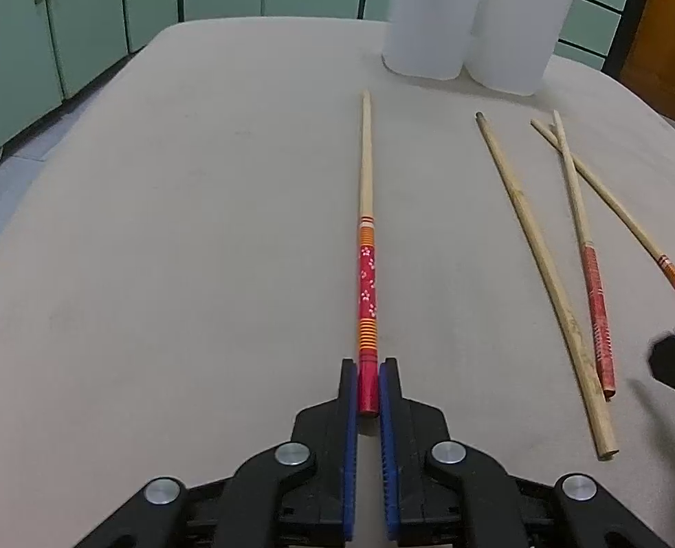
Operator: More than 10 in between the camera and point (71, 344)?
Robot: no
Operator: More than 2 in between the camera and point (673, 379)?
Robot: yes
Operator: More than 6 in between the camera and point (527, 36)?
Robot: yes
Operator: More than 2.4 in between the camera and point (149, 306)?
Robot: yes
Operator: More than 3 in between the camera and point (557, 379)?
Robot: yes
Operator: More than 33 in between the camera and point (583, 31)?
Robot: yes
